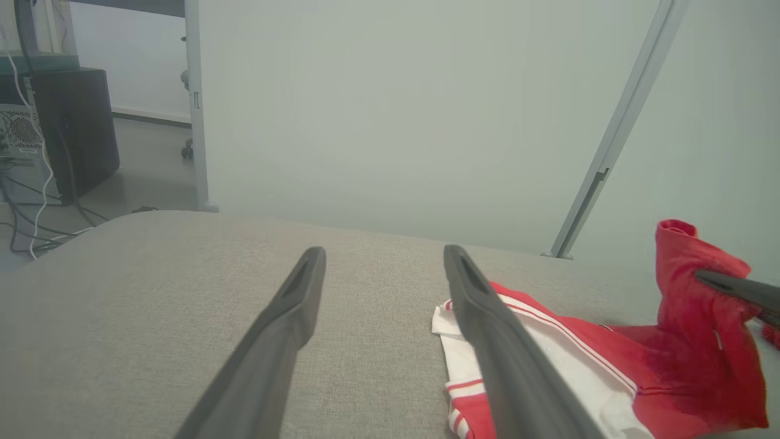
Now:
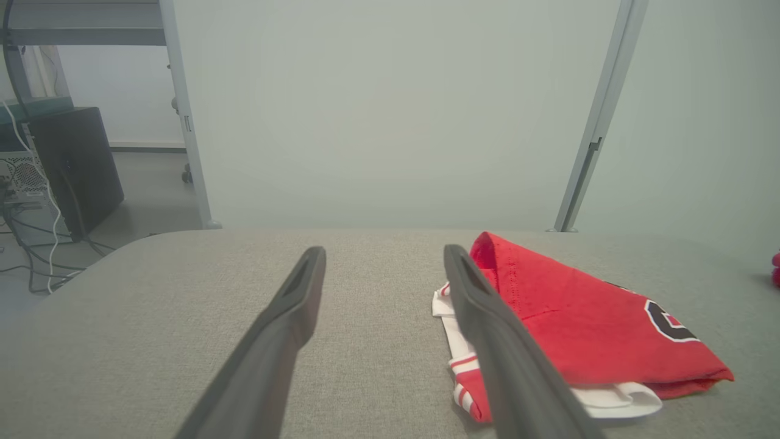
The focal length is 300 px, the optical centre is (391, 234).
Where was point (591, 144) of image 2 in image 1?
[597, 173]
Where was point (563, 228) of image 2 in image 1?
[559, 253]
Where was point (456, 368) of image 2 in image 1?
[452, 392]
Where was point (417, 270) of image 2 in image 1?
[418, 282]
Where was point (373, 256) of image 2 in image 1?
[374, 261]
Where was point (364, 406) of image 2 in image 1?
[354, 422]
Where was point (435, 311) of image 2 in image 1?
[434, 328]
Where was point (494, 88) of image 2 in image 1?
[511, 106]
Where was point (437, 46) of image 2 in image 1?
[460, 56]
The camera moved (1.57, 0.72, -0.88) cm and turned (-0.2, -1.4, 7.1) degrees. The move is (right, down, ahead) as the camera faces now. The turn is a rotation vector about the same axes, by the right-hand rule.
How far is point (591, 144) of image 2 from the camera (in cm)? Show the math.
In image 1: (597, 173)
Lens distortion: small
Without the rotation = (597, 173) rotated by (0.2, 1.4, -7.1) degrees = (599, 145)
Shift in x = 599 - 591 = 8 px, too small to triangulate
Depth by eye ≈ 76.5 cm
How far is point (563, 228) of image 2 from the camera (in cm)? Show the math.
In image 1: (559, 253)
Lens distortion: small
Without the rotation = (559, 253) rotated by (0.2, 1.4, -7.1) degrees = (570, 231)
Shift in x = 570 - 563 = 7 px, too small to triangulate
Depth by eye ≈ 86.4 cm
